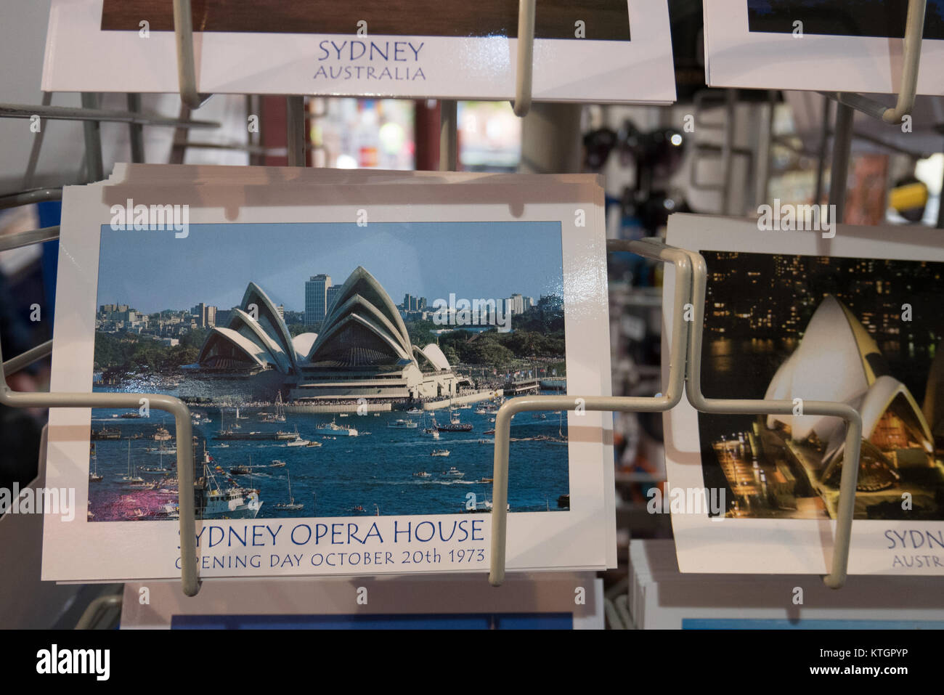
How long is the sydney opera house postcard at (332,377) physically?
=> Around 14.9 cm.
